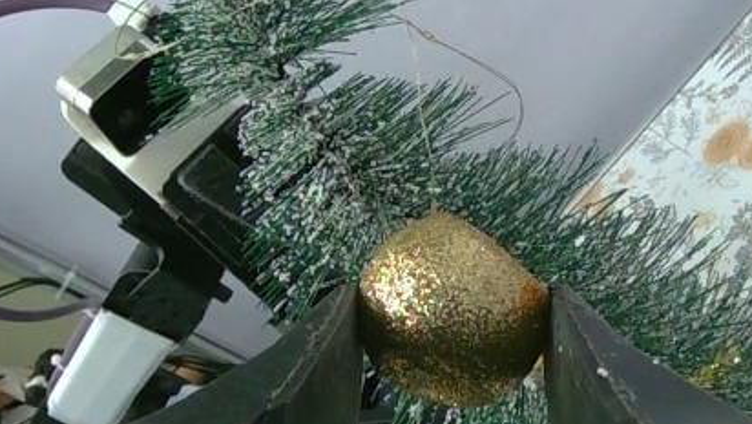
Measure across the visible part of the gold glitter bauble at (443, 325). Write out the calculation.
Actual size ≈ 3.2 cm
Opposite edges: (403, 386), (498, 245)
Size in pixels = √((498 - 403)² + (386 - 245)²) = 170 px
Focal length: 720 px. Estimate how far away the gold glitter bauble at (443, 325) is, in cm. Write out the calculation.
Distance = focal length · actual size / size in pixels = 720 · 3.2 / 170 = 13.6 cm
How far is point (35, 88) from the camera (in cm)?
71.8
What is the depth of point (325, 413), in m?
0.081
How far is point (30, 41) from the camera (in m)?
0.697
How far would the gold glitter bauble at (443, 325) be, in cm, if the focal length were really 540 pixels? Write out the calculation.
Distance = focal length · actual size / size in pixels = 540 · 3.2 / 170 = 10.2 cm
